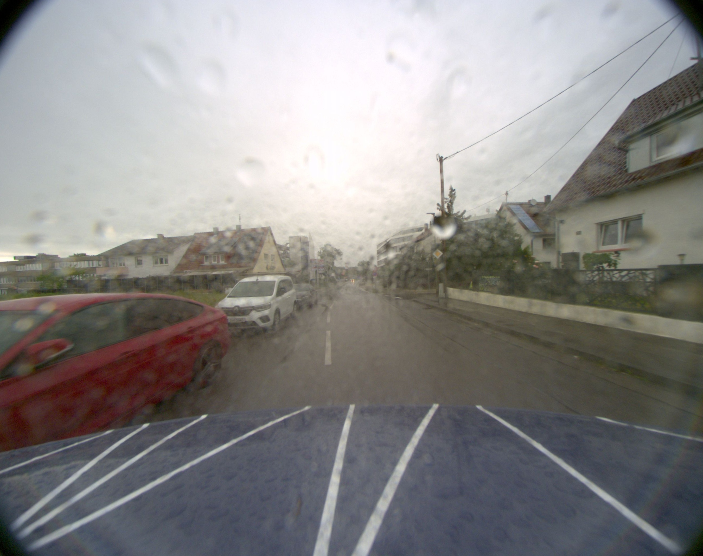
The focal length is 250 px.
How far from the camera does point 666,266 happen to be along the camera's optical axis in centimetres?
826

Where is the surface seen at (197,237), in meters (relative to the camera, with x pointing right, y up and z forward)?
(-22.88, 6.28, 36.25)

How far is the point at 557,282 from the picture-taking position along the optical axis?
306 inches

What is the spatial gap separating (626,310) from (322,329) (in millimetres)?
8988

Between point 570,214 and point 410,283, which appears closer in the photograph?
point 570,214

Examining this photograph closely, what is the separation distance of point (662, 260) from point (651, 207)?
1.86 m

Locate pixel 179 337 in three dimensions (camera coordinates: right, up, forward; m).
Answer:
(-2.35, -0.77, 3.35)

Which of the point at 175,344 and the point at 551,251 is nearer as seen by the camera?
the point at 175,344

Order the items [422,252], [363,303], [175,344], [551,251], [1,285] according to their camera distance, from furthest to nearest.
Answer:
[1,285] > [551,251] > [422,252] > [363,303] > [175,344]

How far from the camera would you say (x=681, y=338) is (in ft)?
15.9

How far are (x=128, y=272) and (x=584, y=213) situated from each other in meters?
47.8

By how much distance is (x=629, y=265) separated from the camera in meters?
9.35

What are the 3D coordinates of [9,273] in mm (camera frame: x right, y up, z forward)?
(-100338, 2078, 72156)

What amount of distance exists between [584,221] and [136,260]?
4668cm

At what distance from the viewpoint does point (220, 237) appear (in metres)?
35.4

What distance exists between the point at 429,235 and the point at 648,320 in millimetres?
28100

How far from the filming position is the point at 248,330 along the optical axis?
23.1 ft

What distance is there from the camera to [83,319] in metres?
2.37

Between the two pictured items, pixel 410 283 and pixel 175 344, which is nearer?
pixel 175 344

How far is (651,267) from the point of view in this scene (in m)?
8.67

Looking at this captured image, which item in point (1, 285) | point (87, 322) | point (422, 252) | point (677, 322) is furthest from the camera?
point (1, 285)

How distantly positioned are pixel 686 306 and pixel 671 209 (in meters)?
5.82

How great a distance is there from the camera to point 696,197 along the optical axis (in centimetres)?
748
